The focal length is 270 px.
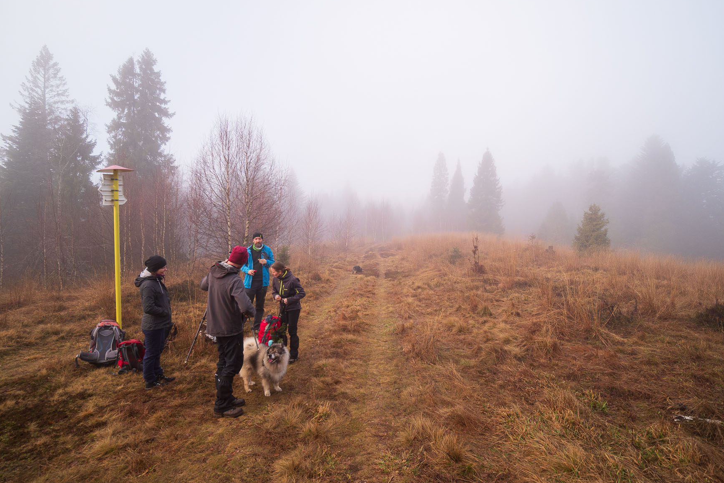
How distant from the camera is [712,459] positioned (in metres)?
2.50

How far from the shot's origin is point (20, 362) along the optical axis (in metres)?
5.38

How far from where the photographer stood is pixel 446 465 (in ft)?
9.74

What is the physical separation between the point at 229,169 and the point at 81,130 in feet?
42.9

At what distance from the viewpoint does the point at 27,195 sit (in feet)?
56.2

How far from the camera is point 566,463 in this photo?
265 cm

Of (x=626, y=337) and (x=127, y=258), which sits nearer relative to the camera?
(x=626, y=337)

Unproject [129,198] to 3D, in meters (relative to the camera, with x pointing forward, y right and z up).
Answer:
(14.90, -12.09, 2.24)

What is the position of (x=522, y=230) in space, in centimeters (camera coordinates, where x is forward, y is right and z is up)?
(5050, 3060, 204)

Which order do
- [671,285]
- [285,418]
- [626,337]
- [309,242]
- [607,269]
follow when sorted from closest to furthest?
1. [285,418]
2. [626,337]
3. [671,285]
4. [607,269]
5. [309,242]

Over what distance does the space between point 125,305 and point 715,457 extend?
38.8 ft

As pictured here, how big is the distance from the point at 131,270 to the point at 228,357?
1308 cm

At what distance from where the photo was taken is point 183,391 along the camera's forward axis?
4.55m

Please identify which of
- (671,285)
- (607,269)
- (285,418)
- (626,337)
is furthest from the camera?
(607,269)

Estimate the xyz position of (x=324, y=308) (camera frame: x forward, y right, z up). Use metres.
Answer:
(9.20, -1.18, -2.20)

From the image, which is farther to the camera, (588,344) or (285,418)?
(588,344)

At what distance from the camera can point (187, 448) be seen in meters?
3.35

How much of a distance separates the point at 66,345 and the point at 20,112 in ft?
72.0

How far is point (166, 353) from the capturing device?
5797 millimetres

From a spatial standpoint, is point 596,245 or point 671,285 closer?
point 671,285

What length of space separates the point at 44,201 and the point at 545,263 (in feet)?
81.3

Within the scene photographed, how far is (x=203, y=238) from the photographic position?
45.8 feet

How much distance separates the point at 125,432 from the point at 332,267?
13.9m
